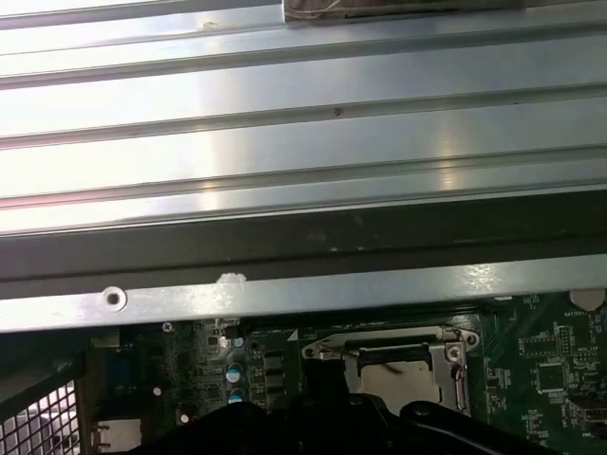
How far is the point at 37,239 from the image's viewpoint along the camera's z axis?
7.1 cm

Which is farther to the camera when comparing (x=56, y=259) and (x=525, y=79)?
(x=525, y=79)

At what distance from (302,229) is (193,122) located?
205 mm

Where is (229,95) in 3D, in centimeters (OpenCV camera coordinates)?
(-4.7, -8.9, 24.6)

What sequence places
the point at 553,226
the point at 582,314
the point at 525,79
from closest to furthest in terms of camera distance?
the point at 553,226
the point at 582,314
the point at 525,79

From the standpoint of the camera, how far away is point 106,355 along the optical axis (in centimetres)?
21.0

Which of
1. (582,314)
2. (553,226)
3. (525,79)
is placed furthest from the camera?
(525,79)

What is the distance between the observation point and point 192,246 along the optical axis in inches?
2.73

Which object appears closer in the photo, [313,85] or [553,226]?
[553,226]

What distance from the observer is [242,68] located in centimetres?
24.6

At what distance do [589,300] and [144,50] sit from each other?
31.2 cm

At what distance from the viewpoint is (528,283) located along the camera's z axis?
70 mm

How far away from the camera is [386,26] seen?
0.244 meters

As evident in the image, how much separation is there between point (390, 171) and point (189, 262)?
0.199 m

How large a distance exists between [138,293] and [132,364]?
0.574ft

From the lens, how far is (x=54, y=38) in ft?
0.810

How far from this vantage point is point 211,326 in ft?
0.723

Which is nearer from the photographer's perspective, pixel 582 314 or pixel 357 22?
pixel 582 314

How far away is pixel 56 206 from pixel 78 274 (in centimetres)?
21.5

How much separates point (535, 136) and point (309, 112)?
0.148 metres

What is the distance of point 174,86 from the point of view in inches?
9.67

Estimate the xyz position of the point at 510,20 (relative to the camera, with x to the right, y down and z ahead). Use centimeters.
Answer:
(13.6, -13.8, 24.2)

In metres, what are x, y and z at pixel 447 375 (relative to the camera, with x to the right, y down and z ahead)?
(0.083, 0.082, 0.212)
